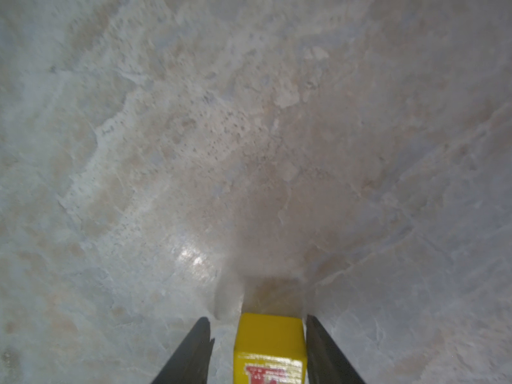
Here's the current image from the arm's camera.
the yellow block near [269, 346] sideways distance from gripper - 0.4 centimeters to the right
